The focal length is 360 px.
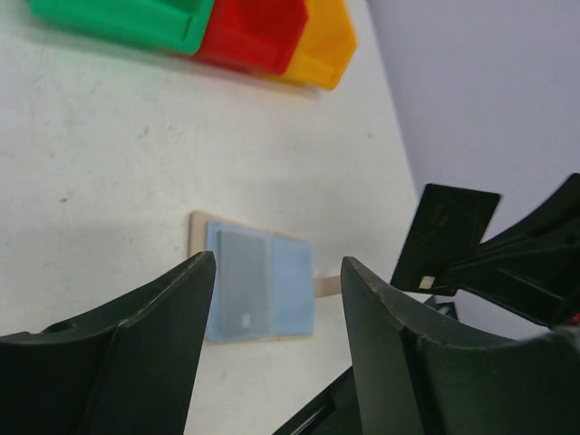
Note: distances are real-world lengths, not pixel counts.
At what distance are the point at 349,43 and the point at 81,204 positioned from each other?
1.240 feet

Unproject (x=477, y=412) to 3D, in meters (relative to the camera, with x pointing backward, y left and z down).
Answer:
(-0.048, -0.026, 0.026)

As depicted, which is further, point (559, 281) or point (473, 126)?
point (473, 126)

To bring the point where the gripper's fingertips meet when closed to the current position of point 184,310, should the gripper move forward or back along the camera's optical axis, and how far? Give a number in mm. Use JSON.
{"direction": "back", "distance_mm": 39}

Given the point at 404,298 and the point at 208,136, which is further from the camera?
the point at 208,136

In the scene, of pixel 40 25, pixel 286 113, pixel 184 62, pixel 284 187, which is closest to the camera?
pixel 40 25

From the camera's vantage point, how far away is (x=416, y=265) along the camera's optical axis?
0.249 m

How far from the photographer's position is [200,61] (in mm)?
337

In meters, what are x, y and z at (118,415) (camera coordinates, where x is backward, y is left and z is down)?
(-0.072, 0.035, 0.040)

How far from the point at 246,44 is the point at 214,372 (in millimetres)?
286

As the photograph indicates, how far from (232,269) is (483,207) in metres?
0.195

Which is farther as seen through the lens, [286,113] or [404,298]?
[286,113]

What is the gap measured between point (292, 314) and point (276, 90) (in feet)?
0.860

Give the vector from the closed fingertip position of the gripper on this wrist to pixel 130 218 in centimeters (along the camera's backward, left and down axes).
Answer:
(-9.9, 10.5, -1.9)

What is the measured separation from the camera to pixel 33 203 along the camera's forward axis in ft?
0.667

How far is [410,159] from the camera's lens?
804 mm

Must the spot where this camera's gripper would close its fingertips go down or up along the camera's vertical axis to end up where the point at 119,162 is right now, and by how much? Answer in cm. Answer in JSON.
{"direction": "up", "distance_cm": 5.9}

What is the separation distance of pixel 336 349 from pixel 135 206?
0.277 meters

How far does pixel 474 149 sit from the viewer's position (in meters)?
0.727

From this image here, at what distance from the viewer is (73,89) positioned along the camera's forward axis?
237 mm

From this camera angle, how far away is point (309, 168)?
1.469 ft

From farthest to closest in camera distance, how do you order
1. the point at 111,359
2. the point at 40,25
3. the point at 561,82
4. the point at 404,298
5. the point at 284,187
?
the point at 561,82, the point at 284,187, the point at 40,25, the point at 404,298, the point at 111,359

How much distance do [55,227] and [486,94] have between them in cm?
77.9

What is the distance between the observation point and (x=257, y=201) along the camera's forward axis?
35.7cm

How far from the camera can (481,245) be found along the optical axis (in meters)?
0.253

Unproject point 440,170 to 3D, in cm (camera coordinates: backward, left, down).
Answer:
(-76.7, -33.0, -10.9)

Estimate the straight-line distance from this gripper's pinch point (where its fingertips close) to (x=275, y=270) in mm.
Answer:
198
